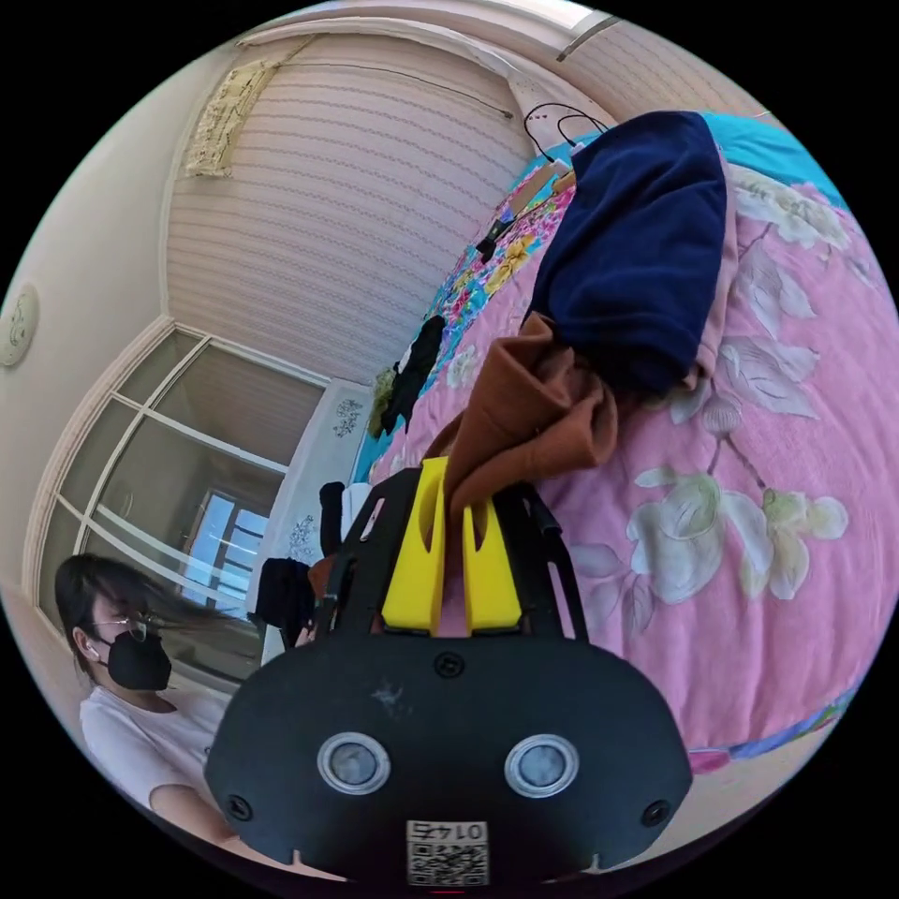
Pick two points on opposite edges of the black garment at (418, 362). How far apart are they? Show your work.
Real size ≈ 54.3 cm
Endpoints: (389, 434), (438, 315)
Apparent size = sqrt((438 - 389)^2 + (434 - 315)^2) = 129 px
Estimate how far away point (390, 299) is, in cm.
147.6
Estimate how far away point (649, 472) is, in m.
0.155
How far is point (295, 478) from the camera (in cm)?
144.0
